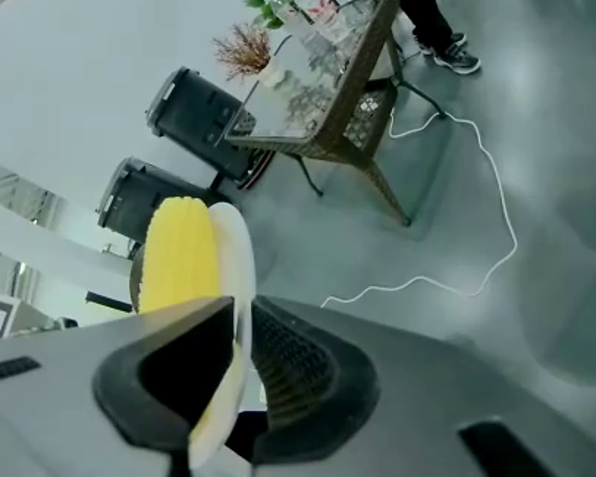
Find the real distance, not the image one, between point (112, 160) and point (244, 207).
Around 138.8 cm.
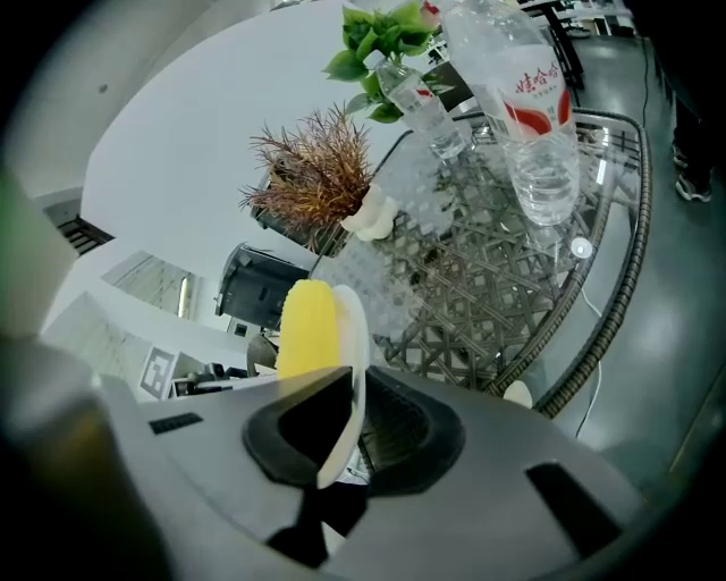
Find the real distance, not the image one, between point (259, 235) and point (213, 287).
Around 96.8 cm.
